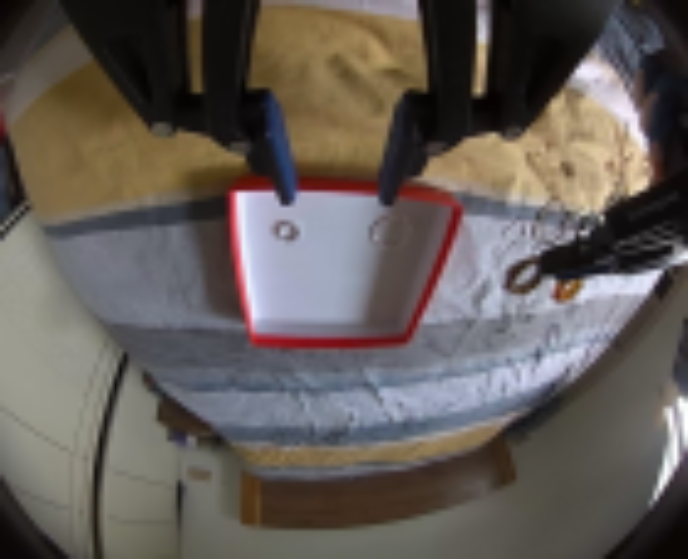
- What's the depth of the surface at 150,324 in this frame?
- about 34.4 centimeters
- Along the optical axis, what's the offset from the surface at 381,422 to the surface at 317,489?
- about 43.7 centimeters
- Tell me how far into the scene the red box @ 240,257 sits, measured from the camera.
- about 24.5 centimeters
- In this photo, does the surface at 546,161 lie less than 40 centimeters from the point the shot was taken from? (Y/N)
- Y
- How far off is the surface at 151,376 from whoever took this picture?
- about 114.1 centimeters
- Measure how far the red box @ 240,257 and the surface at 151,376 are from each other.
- about 147.1 centimeters
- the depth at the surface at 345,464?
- about 107.4 centimeters
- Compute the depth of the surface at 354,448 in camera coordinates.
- about 102.2 centimeters
